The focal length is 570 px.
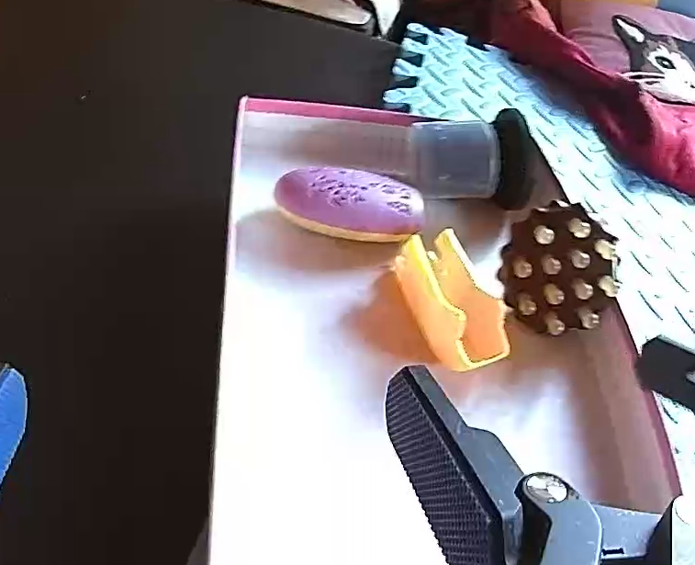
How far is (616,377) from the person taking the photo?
25.2 centimetres

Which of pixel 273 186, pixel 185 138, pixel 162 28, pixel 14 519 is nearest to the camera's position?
pixel 14 519

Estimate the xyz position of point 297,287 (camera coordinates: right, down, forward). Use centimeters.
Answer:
(-2.3, 0.2, 26.0)

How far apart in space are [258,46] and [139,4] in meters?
0.142

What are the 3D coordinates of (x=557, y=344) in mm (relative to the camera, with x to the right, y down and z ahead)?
(108, 33, 273)

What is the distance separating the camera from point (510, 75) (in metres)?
0.468

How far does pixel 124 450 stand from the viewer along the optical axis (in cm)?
20.4

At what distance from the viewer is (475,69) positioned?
46.0 cm

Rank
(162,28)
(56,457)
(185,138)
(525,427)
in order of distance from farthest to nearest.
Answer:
(162,28), (185,138), (525,427), (56,457)

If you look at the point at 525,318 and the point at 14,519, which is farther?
the point at 525,318

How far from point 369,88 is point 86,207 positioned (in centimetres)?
23.5

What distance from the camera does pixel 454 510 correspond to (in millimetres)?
91

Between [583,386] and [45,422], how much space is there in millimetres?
245

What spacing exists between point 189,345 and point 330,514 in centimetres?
9.9

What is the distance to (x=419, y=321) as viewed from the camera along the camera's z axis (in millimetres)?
257

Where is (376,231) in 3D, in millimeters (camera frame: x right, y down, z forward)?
(14, -24, 269)

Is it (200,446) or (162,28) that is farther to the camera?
(162,28)

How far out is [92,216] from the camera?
280 mm

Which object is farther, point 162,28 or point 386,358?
point 162,28

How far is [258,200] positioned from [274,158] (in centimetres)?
3.7

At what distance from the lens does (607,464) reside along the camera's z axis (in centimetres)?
23.5

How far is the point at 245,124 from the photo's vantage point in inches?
11.98

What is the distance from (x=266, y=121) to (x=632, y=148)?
0.305 m
